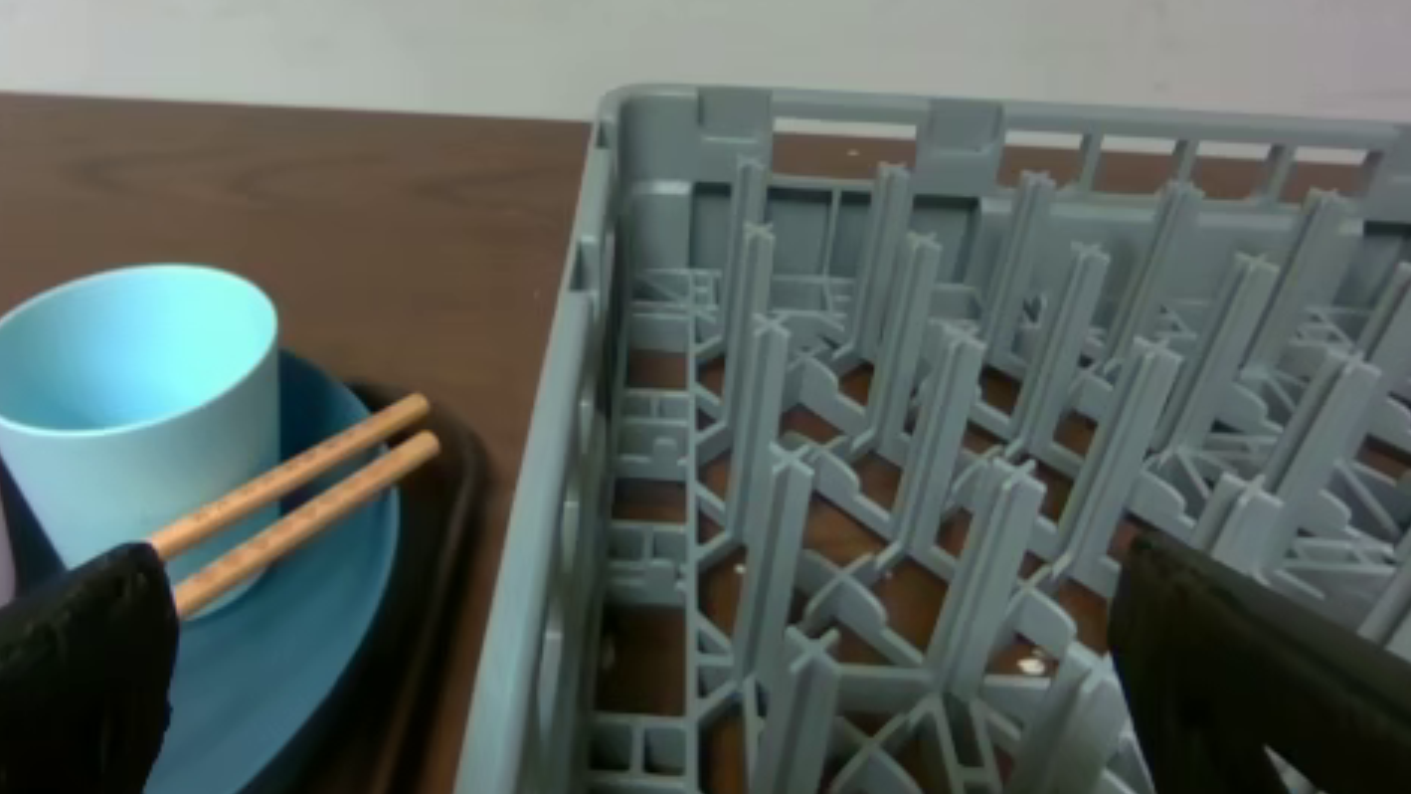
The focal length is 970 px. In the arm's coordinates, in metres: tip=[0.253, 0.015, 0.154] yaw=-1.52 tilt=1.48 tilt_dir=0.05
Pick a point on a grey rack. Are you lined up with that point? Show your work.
Grey rack: pixel (1281, 359)
Where the gripper would land if lowered vertically: below the image
Error right in the image ≈ 0.271 m
Error up in the image ≈ 0.261 m
Image right, in the arm's axes = (cos(yaw), sin(yaw)) = (cos(-1.52), sin(-1.52)) = (0.051, -0.999)
Image up, in the arm's axes = (-sin(yaw), cos(yaw)) = (0.999, 0.051)
Move = error right * image right + error up * image up = 0.271 * (0.051, -0.999) + 0.261 * (0.999, 0.051) = (0.275, -0.257) m
Goal = tip + move = (0.253, 0.015) + (0.275, -0.257) = (0.528, -0.242) m
Length of the move = sqrt(0.275^2 + (-0.257)^2) = 0.376 m
Lined up (within 0.02 m)? 0.376 >= 0.02, so no
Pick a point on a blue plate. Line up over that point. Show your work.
Blue plate: pixel (266, 652)
Where the gripper would land if lowered vertically: below the image
Error right in the image ≈ -0.099 m
Error up in the image ≈ 0.118 m
Image right, in the arm's axes = (cos(yaw), sin(yaw)) = (cos(-1.52), sin(-1.52)) = (0.051, -0.999)
Image up, in the arm's axes = (-sin(yaw), cos(yaw)) = (0.999, 0.051)
Move = error right * image right + error up * image up = -0.099 * (0.051, -0.999) + 0.118 * (0.999, 0.051) = (0.113, 0.105) m
Goal = tip + move = (0.253, 0.015) + (0.113, 0.105) = (0.366, 0.120) m
Length of the move = sqrt(0.113^2 + 0.105^2) = 0.154 m
Already lined up (within 0.02 m)? 0.154 >= 0.02, so no
